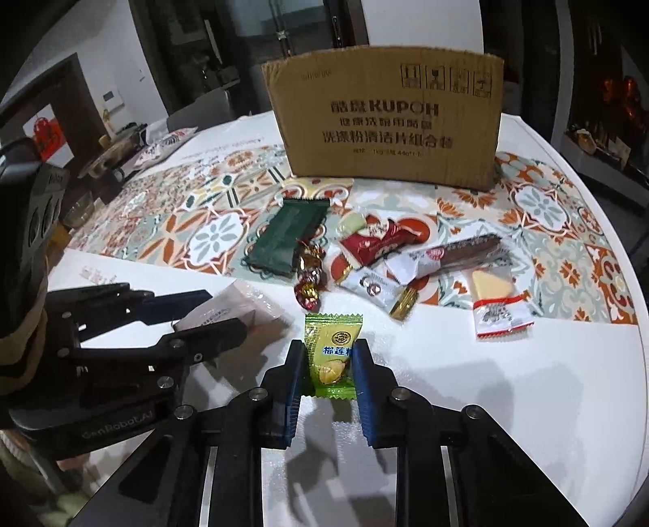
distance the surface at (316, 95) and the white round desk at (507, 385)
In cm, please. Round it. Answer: 28 cm or so.
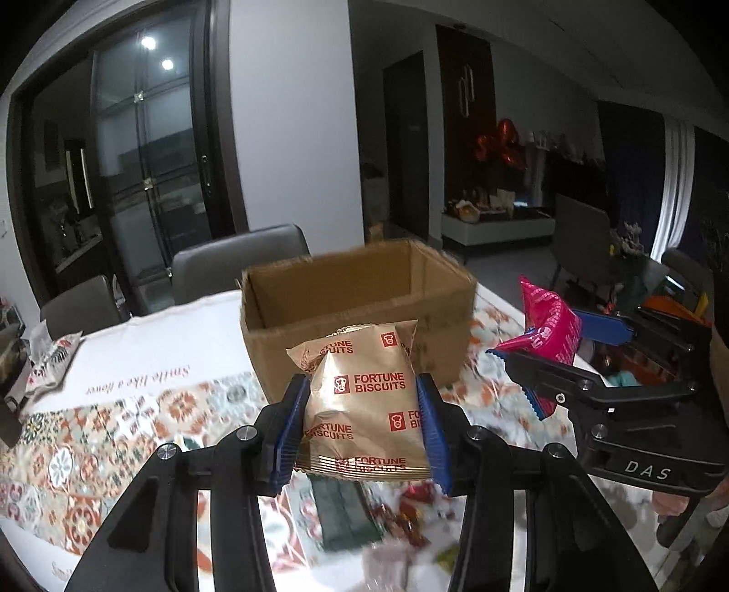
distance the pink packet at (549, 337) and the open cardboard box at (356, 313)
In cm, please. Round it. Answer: 15 cm or so.
